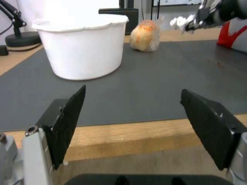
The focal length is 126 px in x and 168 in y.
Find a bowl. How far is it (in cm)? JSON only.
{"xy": [82, 46], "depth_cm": 25.0}
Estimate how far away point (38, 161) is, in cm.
6.2
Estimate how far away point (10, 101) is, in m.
0.232
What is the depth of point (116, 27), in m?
0.268
